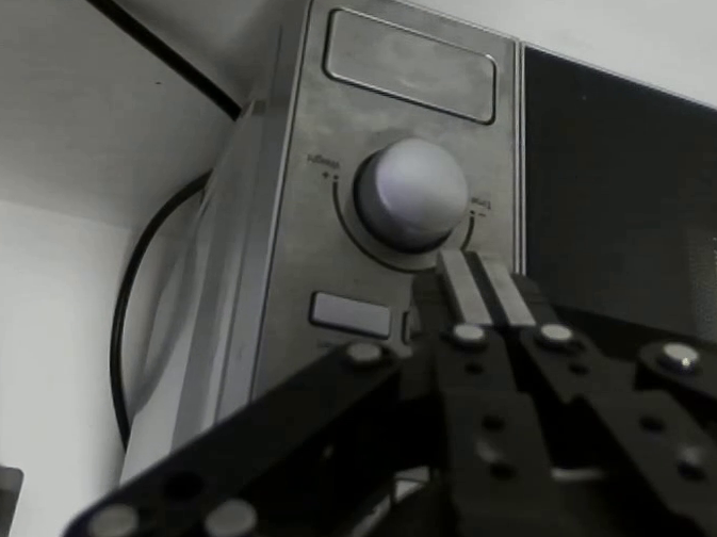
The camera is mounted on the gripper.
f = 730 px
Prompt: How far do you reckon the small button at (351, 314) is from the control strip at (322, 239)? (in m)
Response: ~0.022 m

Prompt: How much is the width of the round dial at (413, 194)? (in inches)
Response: ~1.3 in

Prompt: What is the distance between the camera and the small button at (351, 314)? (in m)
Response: ~0.194 m

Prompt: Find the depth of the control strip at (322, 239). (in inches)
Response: ~7.9 in

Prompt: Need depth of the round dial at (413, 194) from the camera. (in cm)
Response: ~20.3 cm

